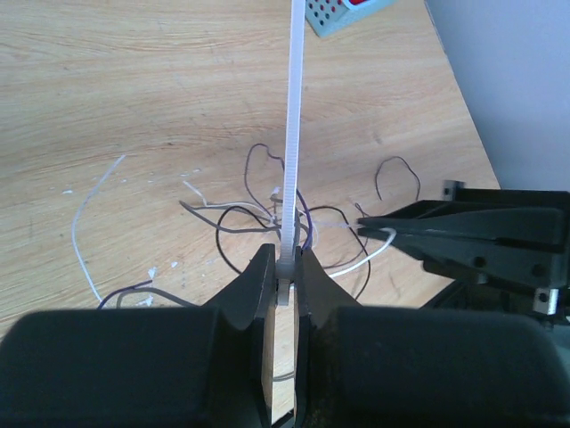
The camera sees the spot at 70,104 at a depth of 35cm.
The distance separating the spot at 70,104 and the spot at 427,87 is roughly 61cm.
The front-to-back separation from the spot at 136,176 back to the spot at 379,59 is 25cm.
